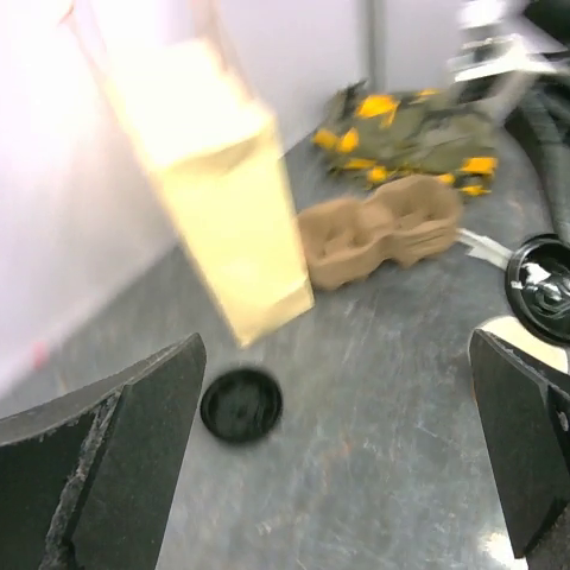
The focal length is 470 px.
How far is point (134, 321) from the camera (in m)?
0.65
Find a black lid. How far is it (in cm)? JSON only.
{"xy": [563, 287], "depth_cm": 33.1}
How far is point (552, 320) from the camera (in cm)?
31.8
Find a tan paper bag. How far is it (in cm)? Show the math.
Position in the image: (204, 137)
Endpoints: (164, 206), (281, 147)
Size in pixels = sqrt((281 - 164)^2 + (206 - 147)^2) = 131 px
Physical size: about 11.6 cm
Depth = focal length * physical size / size in pixels = 470 * 11.6 / 131 = 41.6 cm
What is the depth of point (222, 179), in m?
0.41
